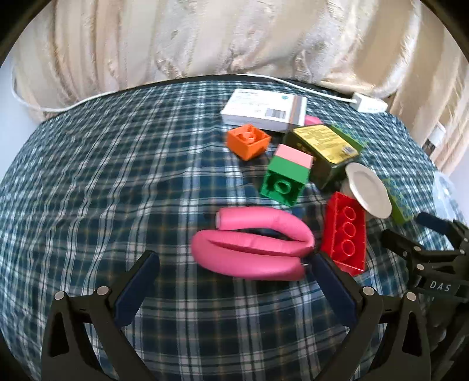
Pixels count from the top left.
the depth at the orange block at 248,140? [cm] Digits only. 17.1
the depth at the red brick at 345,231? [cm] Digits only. 12.1
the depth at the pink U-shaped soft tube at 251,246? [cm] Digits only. 10.9
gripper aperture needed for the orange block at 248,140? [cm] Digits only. 4.3
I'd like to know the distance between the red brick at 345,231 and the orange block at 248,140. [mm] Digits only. 122
